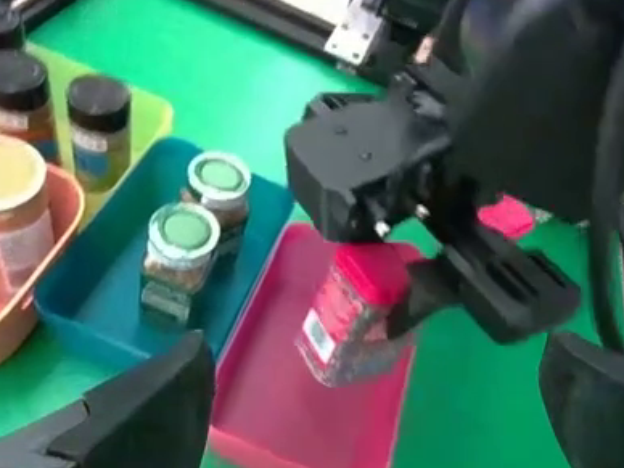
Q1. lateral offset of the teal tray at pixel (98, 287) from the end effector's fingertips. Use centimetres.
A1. Probably 19.2 centimetres to the left.

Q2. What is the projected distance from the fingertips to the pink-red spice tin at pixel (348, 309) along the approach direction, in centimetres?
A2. 17.4 centimetres.

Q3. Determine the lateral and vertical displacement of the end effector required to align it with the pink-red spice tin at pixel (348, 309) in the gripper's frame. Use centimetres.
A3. Shift 0.1 centimetres to the right and 6.8 centimetres down.

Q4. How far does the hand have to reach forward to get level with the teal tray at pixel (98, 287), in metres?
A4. Looks like 0.284 metres.

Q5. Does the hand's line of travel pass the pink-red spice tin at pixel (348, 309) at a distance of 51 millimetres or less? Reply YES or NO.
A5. NO

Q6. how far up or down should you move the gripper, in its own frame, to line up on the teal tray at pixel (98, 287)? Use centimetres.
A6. For the arm to point straight at the teal tray at pixel (98, 287), its up/down shift in gripper coordinates is 9.9 centimetres down.

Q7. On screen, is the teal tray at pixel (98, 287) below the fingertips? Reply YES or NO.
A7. NO.

